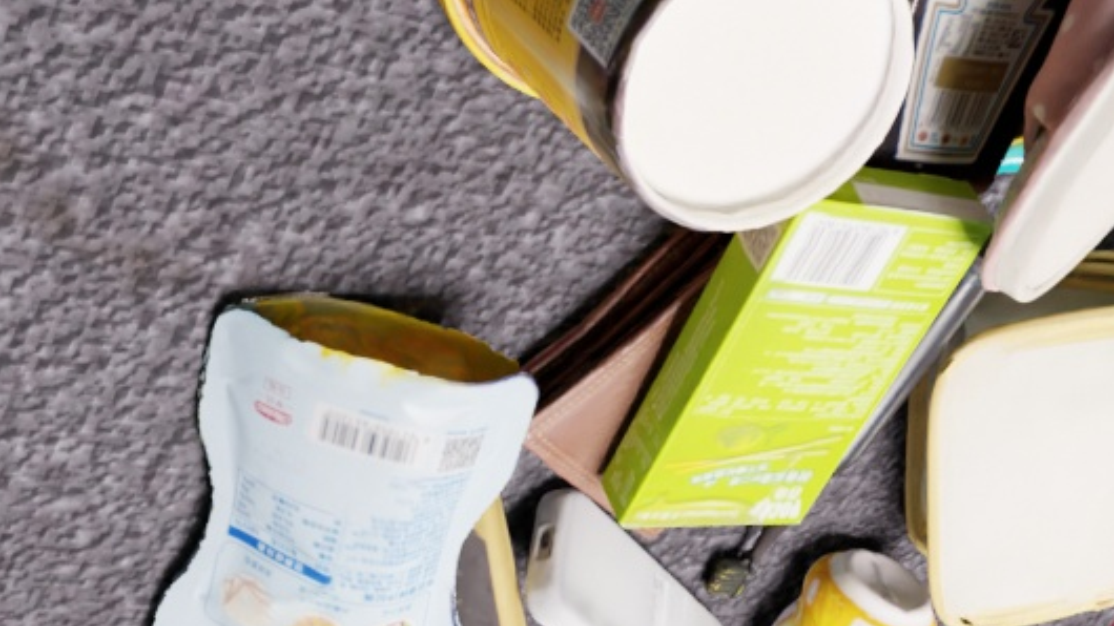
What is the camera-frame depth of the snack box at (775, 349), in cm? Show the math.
Edges: (899, 170), (668, 528)
Actual span across the view: about 15.2 cm
Span in pixels = sqrt((899 - 668)^2 + (528 - 170)^2) = 426 px
Focal length: about 1930 px
Depth = focal length * actual span / span in pixels = 1930 * 15.2 / 426 = 68.9 cm
